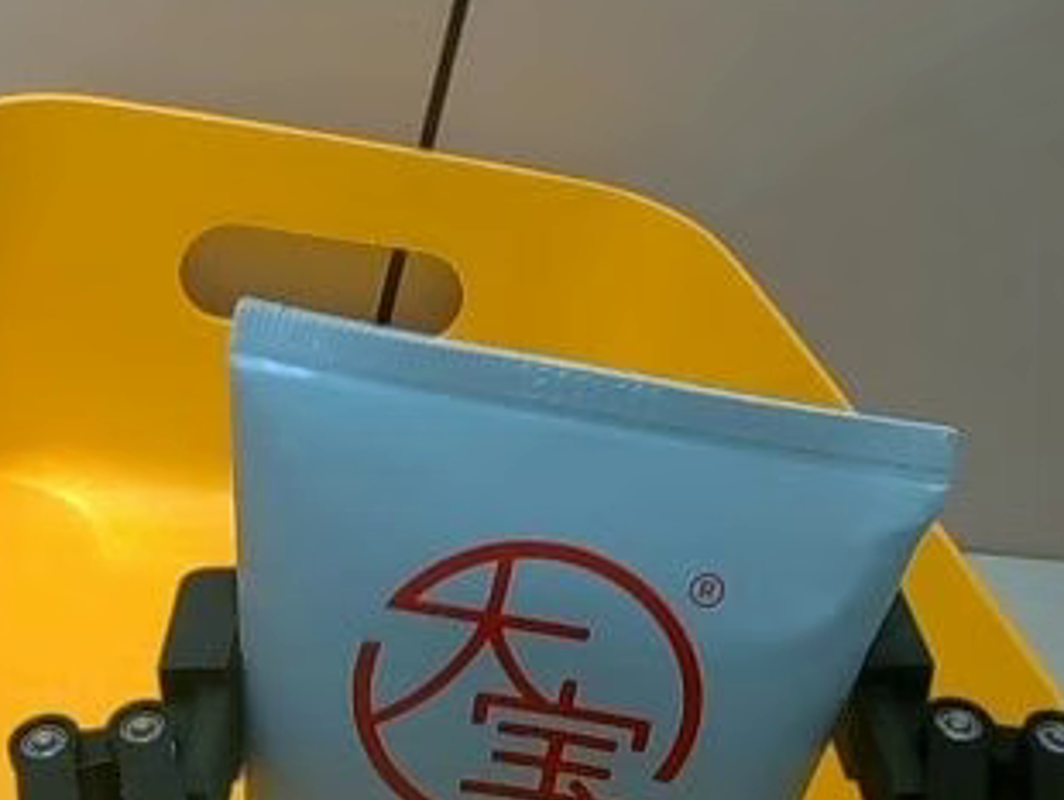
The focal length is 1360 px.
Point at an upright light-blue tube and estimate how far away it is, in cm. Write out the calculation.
Pixel: (585, 513)
Opposite edges: (241, 604), (835, 714)
Size in pixels = sqrt((835 - 241)^2 + (714 - 604)^2) = 604 px
Physical size: about 6.7 cm
Distance = focal length * physical size / size in pixels = 1360 * 6.7 / 604 = 15.1 cm
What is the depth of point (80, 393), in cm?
38.1
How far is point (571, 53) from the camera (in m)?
0.367
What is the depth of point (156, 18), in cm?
34.5
